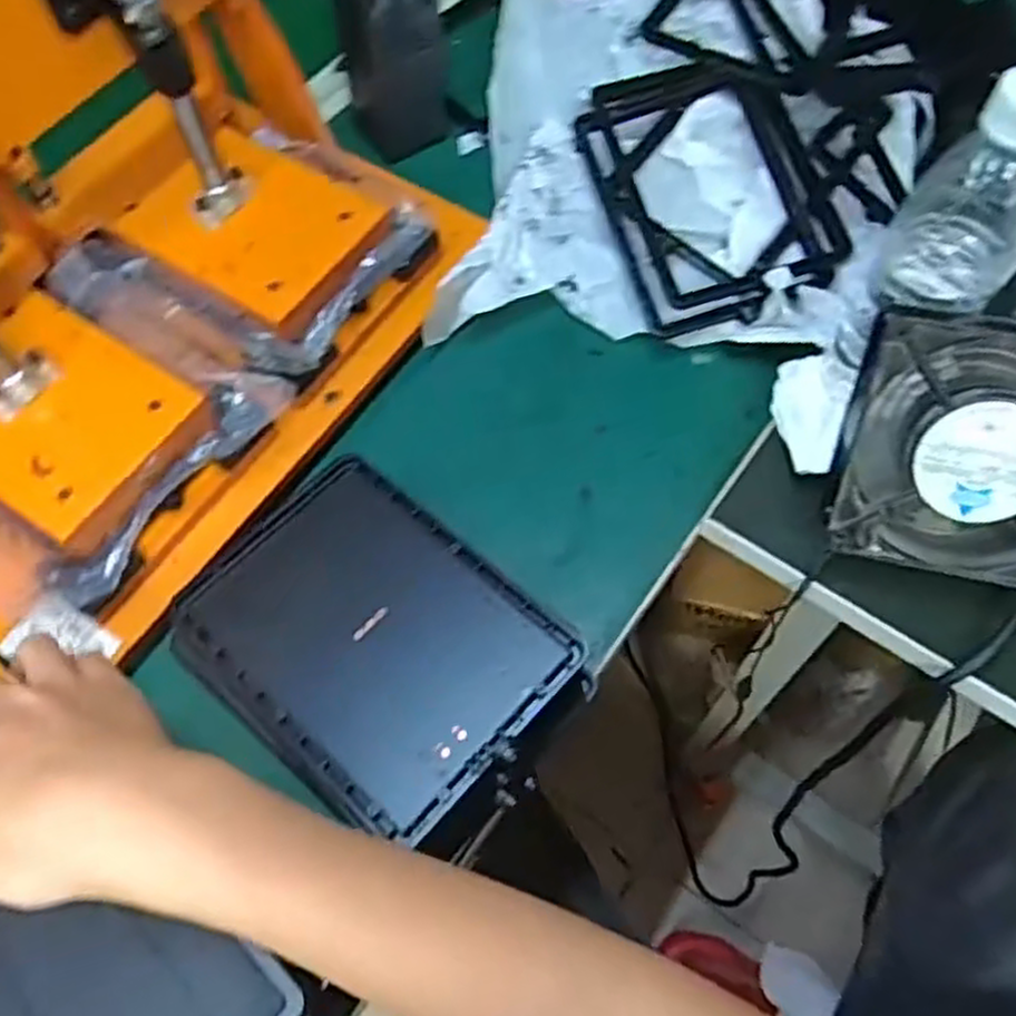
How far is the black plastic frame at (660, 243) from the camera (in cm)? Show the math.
Endpoints: (649, 74), (750, 323)
Physical size ≈ 16.9 cm
Size in pixels = sqrt((750 - 649)^2 + (323 - 74)^2) = 269 px
Focal length ≈ 860 px
Distance = focal length * physical size / size in pixels = 860 * 16.9 / 269 = 54.0 cm
